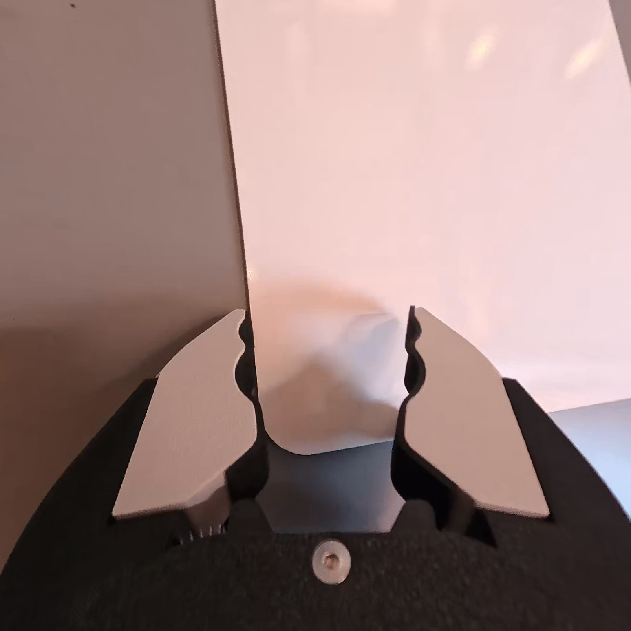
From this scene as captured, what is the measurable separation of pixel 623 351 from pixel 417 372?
14.5 cm

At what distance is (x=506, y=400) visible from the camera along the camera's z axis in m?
0.080

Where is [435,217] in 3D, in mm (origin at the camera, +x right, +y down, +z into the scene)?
(61, -49, 165)

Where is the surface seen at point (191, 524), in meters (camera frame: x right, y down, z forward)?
(-0.023, 0.040, 0.062)

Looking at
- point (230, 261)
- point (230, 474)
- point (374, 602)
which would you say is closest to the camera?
point (374, 602)

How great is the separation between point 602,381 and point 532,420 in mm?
125

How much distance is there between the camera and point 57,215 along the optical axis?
14.9 cm

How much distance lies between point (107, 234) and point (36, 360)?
2.31 inches

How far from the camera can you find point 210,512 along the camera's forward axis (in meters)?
0.064

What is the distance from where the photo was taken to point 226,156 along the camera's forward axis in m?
0.161

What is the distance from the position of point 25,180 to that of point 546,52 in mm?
276

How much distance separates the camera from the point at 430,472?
0.210ft

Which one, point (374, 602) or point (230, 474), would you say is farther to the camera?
point (230, 474)

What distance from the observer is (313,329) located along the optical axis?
0.489 ft

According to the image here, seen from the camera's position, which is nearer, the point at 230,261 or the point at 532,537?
the point at 532,537

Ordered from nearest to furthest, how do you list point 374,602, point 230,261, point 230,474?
point 374,602, point 230,474, point 230,261

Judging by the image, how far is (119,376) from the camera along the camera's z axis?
139 mm

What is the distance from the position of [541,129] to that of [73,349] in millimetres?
255

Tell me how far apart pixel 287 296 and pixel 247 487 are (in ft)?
0.303

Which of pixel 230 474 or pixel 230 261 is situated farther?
pixel 230 261

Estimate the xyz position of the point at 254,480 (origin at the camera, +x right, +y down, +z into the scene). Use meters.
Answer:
(-0.013, 0.037, 0.072)

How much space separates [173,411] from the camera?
8.1cm

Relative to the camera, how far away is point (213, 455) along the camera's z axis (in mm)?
69
